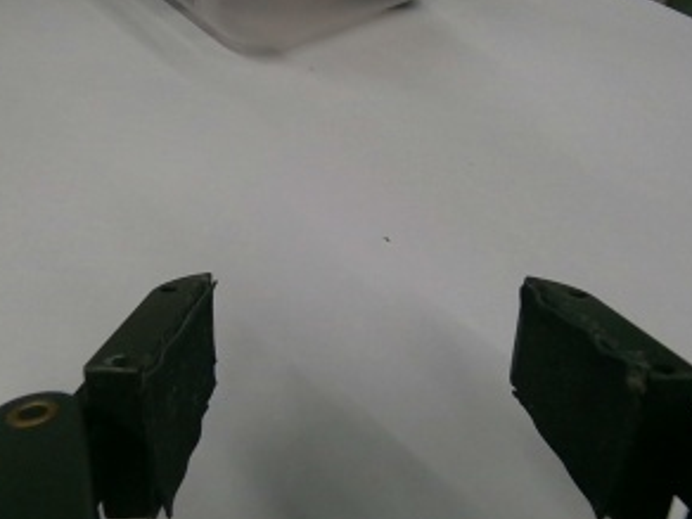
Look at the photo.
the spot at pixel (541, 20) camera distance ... 30.1 centimetres
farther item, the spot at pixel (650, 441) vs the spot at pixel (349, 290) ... the spot at pixel (349, 290)
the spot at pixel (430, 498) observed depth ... 12.1 centimetres
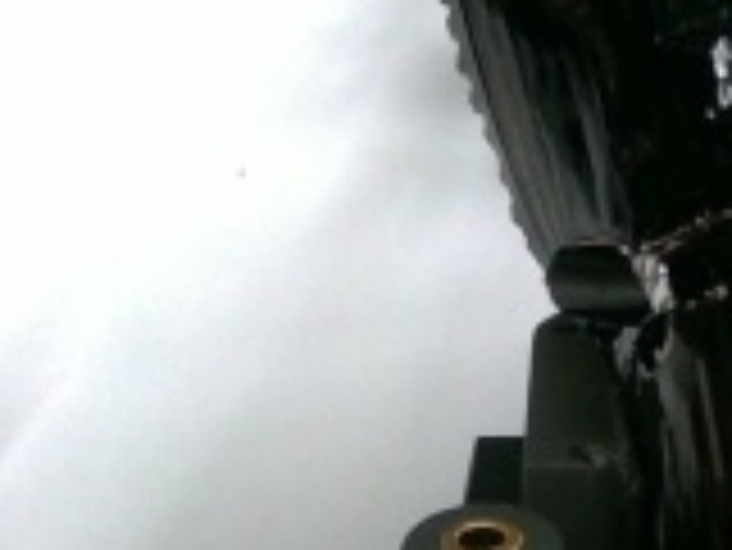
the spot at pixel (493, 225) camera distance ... 27.0 centimetres
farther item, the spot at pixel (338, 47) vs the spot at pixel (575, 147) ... the spot at pixel (338, 47)
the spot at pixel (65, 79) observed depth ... 28.8 centimetres
